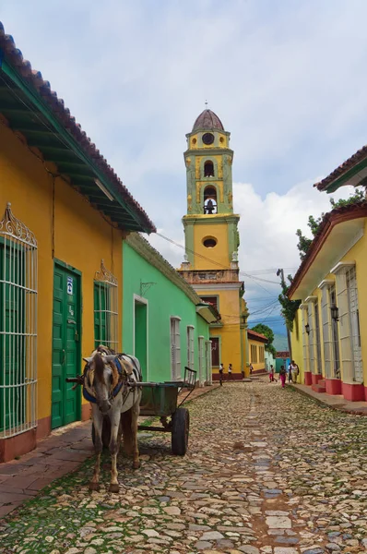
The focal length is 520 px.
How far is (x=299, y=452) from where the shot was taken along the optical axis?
5938 mm

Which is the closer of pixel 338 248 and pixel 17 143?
pixel 17 143

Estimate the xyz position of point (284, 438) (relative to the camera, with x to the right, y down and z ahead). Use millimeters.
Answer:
(1382, 2202, 7090)

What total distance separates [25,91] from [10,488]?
3303mm

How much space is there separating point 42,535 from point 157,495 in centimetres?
119

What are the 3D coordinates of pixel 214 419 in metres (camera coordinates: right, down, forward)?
(0.56, 2.58, 9.38)

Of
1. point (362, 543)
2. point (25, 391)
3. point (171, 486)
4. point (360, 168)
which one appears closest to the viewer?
point (362, 543)

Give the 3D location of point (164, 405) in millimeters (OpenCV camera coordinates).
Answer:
(-203, 1384, 5574)

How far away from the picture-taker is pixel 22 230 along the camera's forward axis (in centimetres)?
557

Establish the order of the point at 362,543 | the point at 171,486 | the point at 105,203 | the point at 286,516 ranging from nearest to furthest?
the point at 362,543 < the point at 286,516 < the point at 171,486 < the point at 105,203

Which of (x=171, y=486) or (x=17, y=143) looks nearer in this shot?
(x=171, y=486)

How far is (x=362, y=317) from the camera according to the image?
32.2 feet

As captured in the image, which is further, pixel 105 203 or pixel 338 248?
pixel 338 248

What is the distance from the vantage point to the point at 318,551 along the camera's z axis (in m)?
3.04

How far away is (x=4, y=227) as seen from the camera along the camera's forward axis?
5.14m

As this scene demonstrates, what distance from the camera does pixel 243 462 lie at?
5.59 metres

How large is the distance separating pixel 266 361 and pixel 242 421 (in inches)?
1900

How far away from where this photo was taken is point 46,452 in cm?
533

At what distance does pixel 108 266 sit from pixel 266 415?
4200 mm

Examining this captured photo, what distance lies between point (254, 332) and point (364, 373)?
29830 millimetres

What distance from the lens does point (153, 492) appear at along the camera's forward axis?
14.0ft

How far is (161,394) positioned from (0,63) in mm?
3496

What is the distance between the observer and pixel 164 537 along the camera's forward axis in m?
3.24
